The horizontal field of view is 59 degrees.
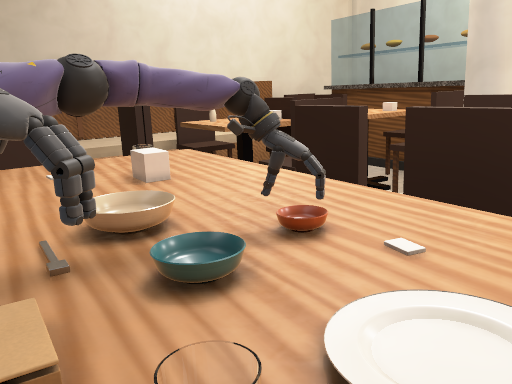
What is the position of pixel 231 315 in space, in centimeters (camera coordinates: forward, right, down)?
(55.4, -3.0, 15.0)

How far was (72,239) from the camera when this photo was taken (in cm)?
87.3

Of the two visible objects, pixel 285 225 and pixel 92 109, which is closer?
pixel 92 109

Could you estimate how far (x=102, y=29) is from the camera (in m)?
5.151

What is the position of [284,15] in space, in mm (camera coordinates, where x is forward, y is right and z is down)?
(6412, 401, -2483)

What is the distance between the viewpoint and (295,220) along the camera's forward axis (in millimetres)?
826

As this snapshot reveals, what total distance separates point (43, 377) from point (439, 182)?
1.419m

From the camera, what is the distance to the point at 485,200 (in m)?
1.423

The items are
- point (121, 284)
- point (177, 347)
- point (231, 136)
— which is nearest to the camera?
point (177, 347)

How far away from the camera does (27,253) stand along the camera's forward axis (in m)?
0.805

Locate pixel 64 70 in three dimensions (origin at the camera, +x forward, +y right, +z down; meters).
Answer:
(0.665, -0.280, -0.177)

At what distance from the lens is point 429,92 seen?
193.38 inches

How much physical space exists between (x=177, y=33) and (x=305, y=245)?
535.9 cm

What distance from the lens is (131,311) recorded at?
22.64 inches

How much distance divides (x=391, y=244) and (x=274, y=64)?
236.65 inches

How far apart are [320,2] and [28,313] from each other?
6961mm

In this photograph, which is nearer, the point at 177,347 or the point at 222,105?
the point at 177,347

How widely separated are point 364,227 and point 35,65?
617 mm

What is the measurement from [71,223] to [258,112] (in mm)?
515

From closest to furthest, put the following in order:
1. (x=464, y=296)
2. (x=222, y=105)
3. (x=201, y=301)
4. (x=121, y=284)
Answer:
(x=464, y=296) → (x=201, y=301) → (x=121, y=284) → (x=222, y=105)

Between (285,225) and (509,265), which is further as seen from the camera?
(285,225)

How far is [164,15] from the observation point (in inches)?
216.61

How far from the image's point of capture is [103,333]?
1.722 feet
